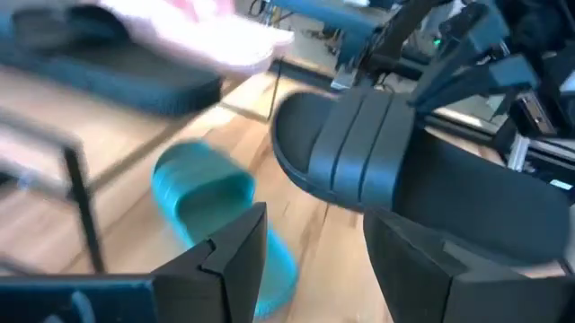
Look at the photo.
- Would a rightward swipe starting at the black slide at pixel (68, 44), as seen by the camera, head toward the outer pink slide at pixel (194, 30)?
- Yes.
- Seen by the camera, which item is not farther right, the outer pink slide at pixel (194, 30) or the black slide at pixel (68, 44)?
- The black slide.
